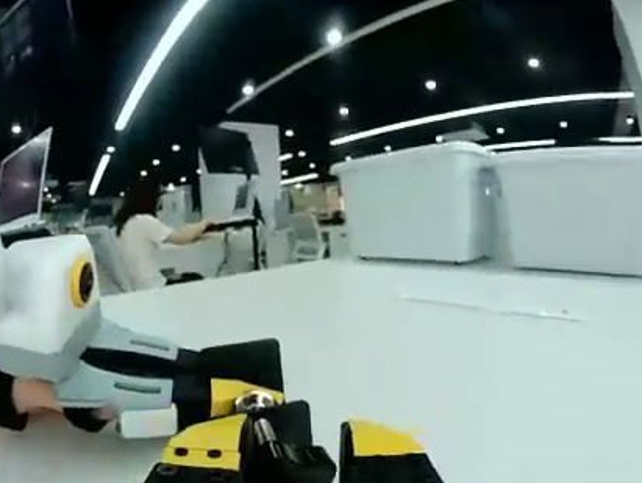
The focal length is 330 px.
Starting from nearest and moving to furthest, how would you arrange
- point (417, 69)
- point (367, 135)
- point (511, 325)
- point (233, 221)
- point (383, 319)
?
point (511, 325) < point (383, 319) < point (233, 221) < point (417, 69) < point (367, 135)

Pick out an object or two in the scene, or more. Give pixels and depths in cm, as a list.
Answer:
- person [153, 241]: 155.7 cm
- knob [289, 466]: 9.0 cm

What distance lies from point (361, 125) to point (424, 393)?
5.280 meters

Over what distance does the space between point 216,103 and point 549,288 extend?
4914 mm

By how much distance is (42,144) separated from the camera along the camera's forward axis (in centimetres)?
59.1

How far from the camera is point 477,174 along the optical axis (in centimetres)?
70.0

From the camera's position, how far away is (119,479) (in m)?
0.112

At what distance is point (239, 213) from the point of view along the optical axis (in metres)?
2.107

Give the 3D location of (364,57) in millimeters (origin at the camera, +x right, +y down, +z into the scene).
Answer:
(583, -2348, 3709)

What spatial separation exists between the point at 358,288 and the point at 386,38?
3744 millimetres

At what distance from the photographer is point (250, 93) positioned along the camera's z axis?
4.218 metres

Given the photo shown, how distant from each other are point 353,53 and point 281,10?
48.90 inches

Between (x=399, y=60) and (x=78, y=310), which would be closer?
(x=78, y=310)

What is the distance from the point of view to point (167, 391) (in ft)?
0.484

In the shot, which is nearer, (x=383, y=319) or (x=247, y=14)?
(x=383, y=319)

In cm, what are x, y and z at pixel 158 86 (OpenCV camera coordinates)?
(-209.3, -208.4, 362.8)

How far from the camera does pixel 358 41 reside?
338.0cm

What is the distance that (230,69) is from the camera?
3.655m
